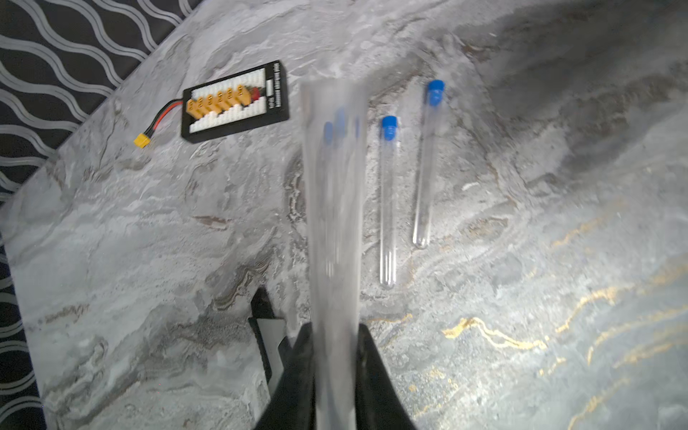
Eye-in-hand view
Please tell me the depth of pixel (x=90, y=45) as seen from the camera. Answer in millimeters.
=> Approx. 360 millimeters
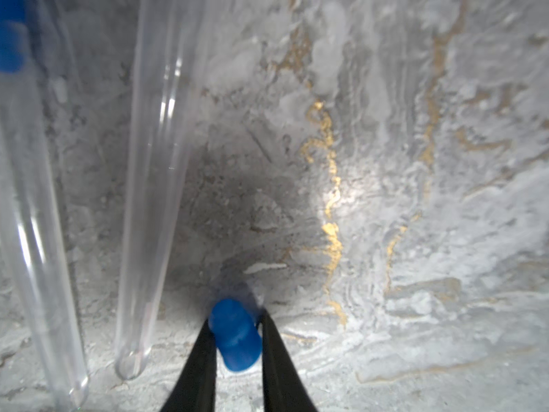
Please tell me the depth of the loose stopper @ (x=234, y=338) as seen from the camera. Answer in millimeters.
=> Approx. 81 millimeters
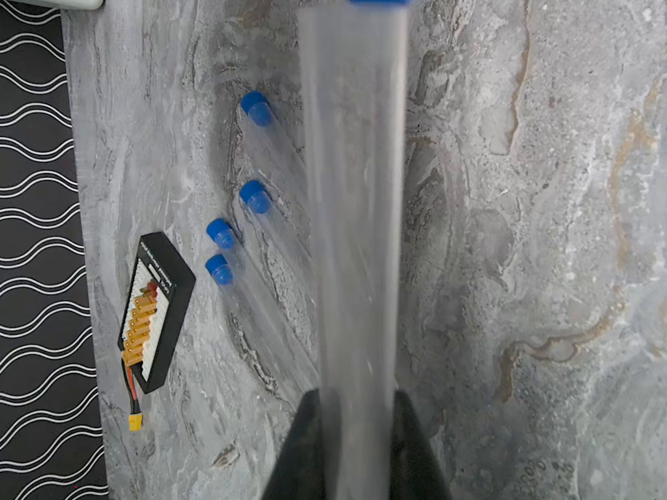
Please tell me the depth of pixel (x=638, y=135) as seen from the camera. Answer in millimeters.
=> Approx. 133 millimeters
